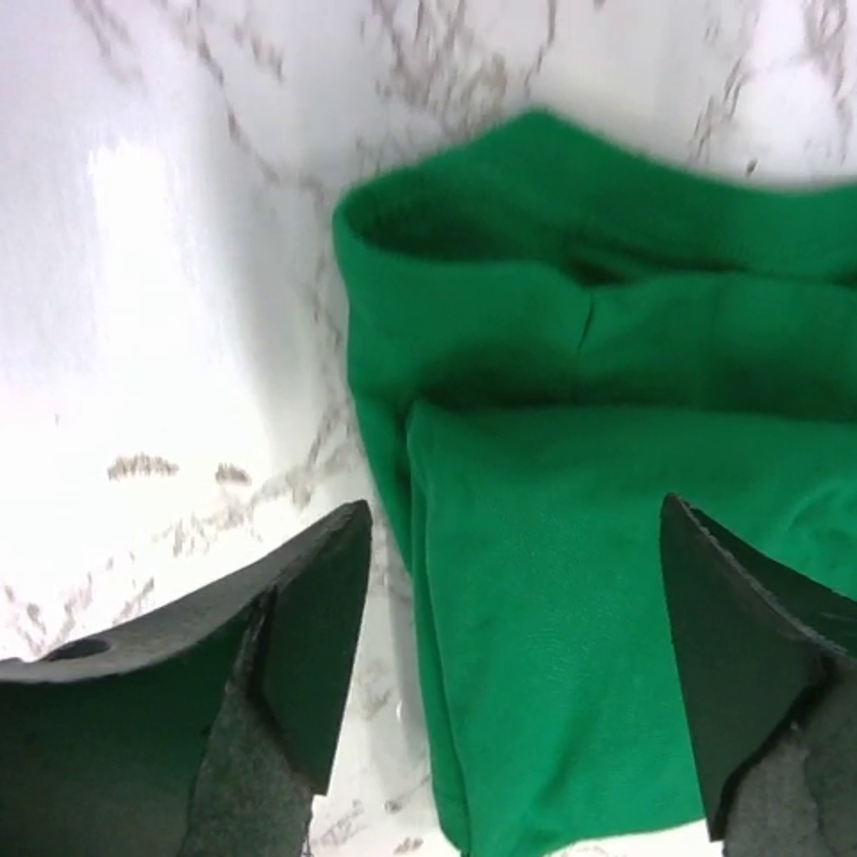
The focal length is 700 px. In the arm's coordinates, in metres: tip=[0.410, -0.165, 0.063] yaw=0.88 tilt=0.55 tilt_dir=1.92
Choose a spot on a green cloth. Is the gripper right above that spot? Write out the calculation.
Green cloth: at (595, 329)
Where the gripper would land: (491, 480)
Error right in the image: about 0.027 m
Error up in the image: about 0.033 m
Image right, in the arm's axes = (cos(yaw), sin(yaw)) = (cos(0.88), sin(0.88)) = (0.637, 0.771)
Image up, in the arm's axes = (-sin(yaw), cos(yaw)) = (-0.771, 0.637)
Move = error right * image right + error up * image up = 0.027 * (0.637, 0.771) + 0.033 * (-0.771, 0.637) = (-0.008, 0.042) m
Target = tip + move = (0.410, -0.165) + (-0.008, 0.042) = (0.402, -0.123) m
Length of the move = sqrt((-0.008)^2 + 0.042^2) = 0.043 m
Lined up (within 0.02 m)? 0.043 >= 0.02, so no
